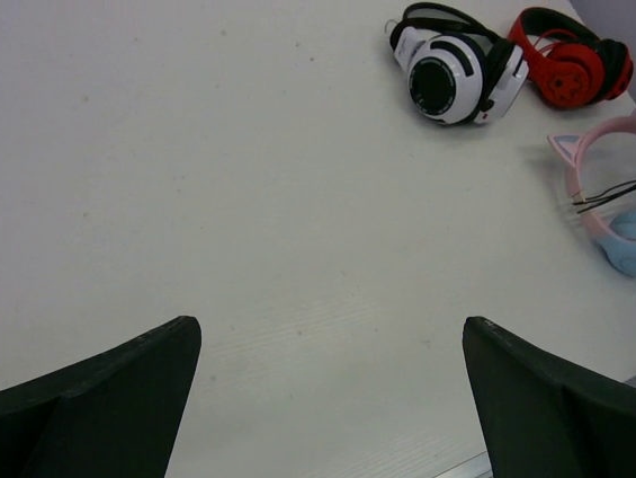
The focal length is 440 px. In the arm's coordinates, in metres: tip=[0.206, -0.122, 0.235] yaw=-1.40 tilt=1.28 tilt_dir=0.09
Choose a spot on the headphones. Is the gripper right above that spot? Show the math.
Headphones: at (460, 83)
Where the gripper would land: (261, 402)
Error right in the image ≈ 0.187 m
Error up in the image ≈ 0.339 m
Image right, in the arm's axes = (cos(yaw), sin(yaw)) = (cos(-1.40), sin(-1.40)) = (0.170, -0.985)
Image up, in the arm's axes = (-sin(yaw), cos(yaw)) = (0.985, 0.170)
Move = error right × image right + error up × image up = 0.187 × (0.170, -0.985) + 0.339 × (0.985, 0.170) = (0.366, -0.127) m
Target = tip + move = (0.206, -0.122) + (0.366, -0.127) = (0.572, -0.249) m
Distance to move = √(0.366² + (-0.127)²) = 0.387 m
Lined up (within 0.02 m)? 0.387 ≥ 0.02, so no
